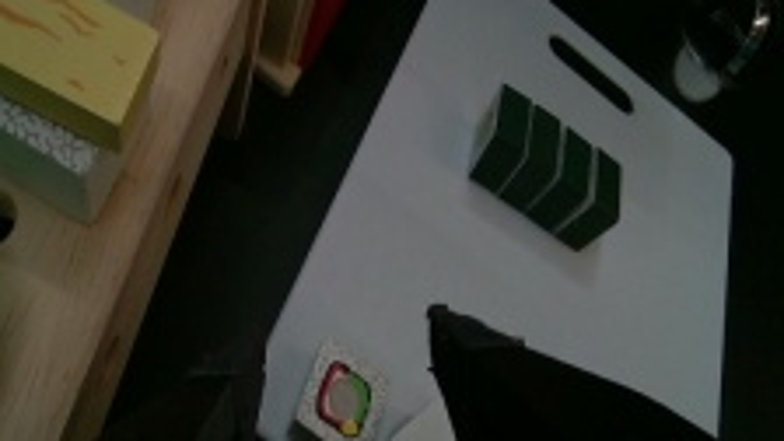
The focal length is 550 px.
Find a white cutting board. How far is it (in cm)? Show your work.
Position in the image: (407, 232)
Endpoints: (336, 196), (719, 376)
Size in pixels = sqrt((719 - 336)**2 + (376 - 196)**2) = 423 px
Actual size ~ 27.7 cm
Depth = focal length * actual size / size in pixels = 550 * 27.7 / 423 = 36.0 cm
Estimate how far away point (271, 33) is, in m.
0.320
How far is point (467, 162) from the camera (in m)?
0.362
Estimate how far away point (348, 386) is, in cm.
27.0
